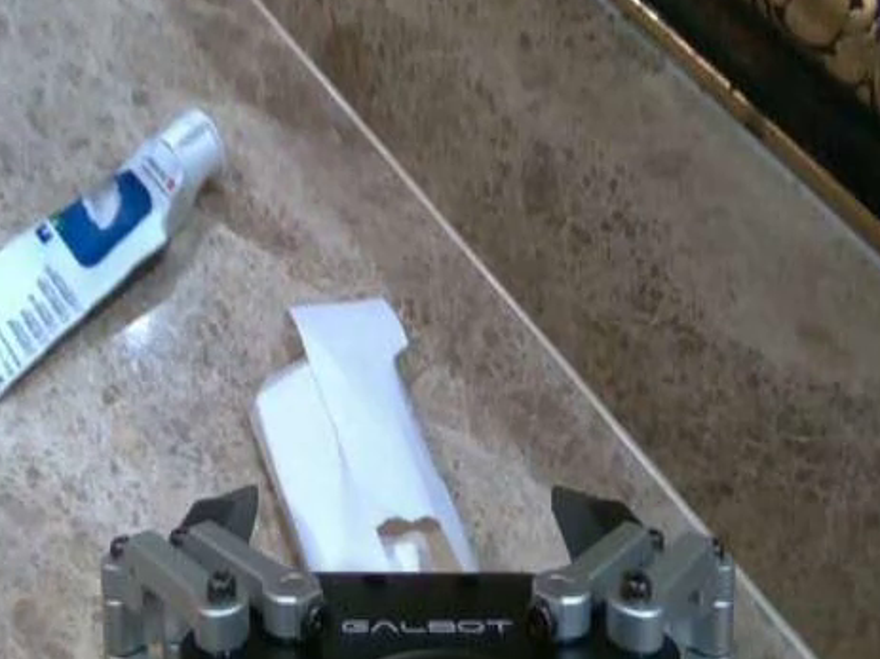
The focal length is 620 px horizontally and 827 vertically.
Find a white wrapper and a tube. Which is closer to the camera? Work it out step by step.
White wrapper: at (354, 439), depth ≈ 23.9 cm
Tube: at (46, 276), depth ≈ 26.4 cm
Depths: 23.9 < 26.4
Closer to the camera: white wrapper
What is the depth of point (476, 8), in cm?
27.2
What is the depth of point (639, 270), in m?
0.256
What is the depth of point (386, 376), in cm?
25.9
